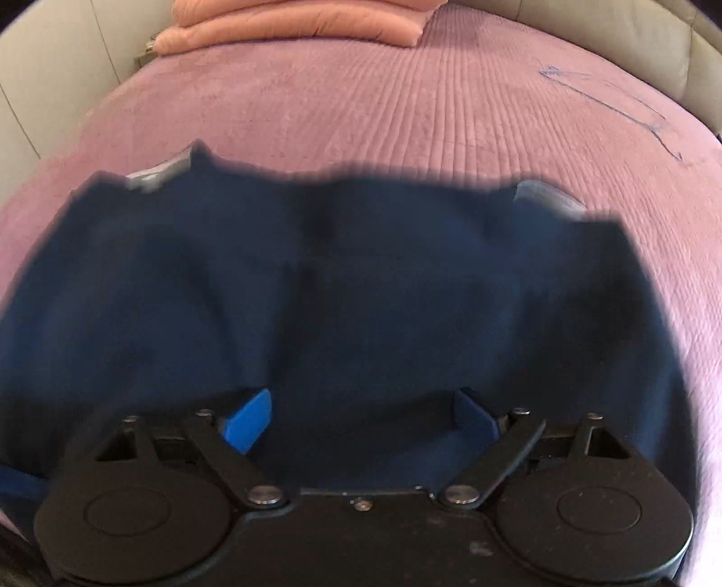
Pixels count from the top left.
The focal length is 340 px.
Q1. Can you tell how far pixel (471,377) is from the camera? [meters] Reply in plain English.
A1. Roughly 0.136 meters.

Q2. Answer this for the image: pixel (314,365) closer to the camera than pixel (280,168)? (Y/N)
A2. Y

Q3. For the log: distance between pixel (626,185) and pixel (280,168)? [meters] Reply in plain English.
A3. 0.391 meters or so.

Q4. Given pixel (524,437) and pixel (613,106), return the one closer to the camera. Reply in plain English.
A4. I'd say pixel (524,437).

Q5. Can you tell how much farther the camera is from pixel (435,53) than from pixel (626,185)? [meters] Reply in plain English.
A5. Looks like 0.131 meters.

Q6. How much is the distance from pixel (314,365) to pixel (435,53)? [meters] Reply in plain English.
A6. Straight line: 0.556 meters.

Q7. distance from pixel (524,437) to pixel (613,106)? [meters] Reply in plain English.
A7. About 0.691 meters apart.

